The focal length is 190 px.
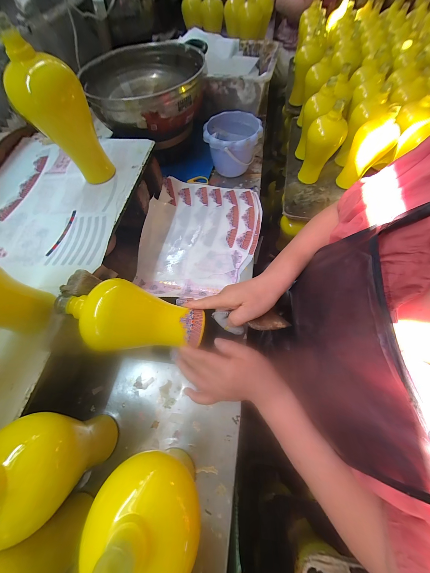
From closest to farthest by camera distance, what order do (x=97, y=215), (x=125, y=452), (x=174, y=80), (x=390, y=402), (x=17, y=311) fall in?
(x=390, y=402)
(x=17, y=311)
(x=125, y=452)
(x=97, y=215)
(x=174, y=80)

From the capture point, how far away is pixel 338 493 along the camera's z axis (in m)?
0.236

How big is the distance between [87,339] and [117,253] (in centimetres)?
29.8

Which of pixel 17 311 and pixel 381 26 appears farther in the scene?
pixel 381 26

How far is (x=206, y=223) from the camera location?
0.520 m

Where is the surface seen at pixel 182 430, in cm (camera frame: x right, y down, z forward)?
(-5.8, 25.2, 33.3)

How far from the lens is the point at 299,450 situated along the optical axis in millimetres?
262

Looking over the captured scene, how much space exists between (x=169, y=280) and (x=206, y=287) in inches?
3.52

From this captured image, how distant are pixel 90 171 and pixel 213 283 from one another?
0.349 meters

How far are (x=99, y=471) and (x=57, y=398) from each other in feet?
0.471

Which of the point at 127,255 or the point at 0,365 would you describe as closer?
the point at 0,365

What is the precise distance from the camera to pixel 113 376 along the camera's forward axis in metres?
0.381

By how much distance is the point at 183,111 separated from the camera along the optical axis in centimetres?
48.9

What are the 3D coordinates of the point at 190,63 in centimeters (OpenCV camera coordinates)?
(-7.4, -66.2, 56.5)

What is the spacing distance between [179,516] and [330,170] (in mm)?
960

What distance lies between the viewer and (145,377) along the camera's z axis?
0.374 m

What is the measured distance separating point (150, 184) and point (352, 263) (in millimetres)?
461

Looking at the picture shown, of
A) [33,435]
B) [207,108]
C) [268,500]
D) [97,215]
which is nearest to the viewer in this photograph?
[33,435]

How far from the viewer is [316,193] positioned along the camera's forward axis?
0.661 metres

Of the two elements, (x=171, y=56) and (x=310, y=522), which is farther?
(x=171, y=56)

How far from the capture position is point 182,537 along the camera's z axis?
0.184 metres

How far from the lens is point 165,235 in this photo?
0.510 m

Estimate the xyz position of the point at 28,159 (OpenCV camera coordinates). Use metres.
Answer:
(-0.462, -0.315, 0.472)
